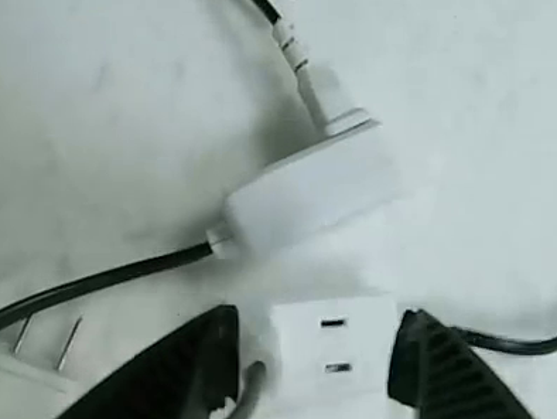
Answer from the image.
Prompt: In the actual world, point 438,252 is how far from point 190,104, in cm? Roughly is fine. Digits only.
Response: 9

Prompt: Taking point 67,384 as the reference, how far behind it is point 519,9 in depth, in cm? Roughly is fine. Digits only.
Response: 3

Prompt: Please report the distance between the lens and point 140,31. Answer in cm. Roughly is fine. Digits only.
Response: 20

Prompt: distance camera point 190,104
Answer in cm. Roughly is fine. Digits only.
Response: 20

